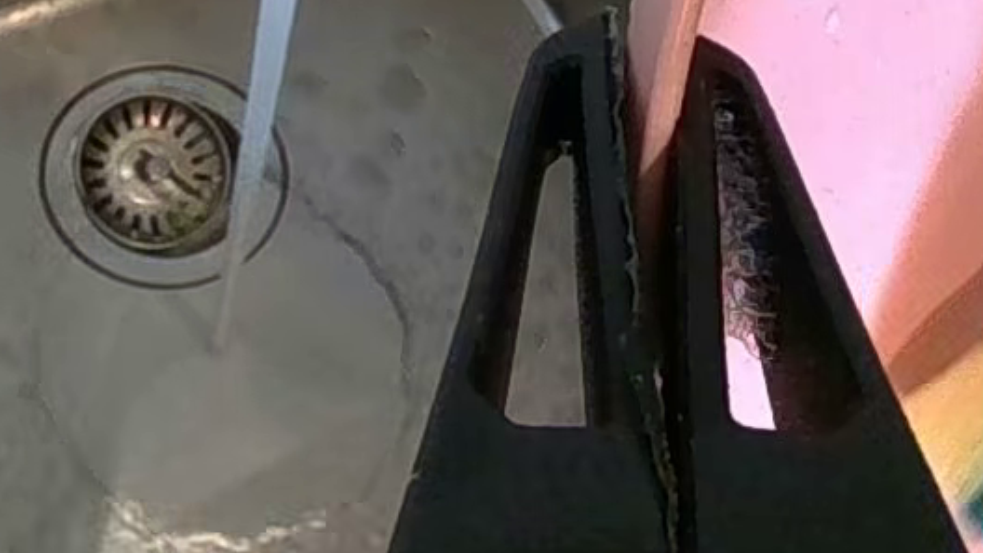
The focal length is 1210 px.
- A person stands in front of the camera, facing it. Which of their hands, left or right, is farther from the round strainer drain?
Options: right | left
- left
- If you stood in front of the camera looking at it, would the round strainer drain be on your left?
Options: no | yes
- no
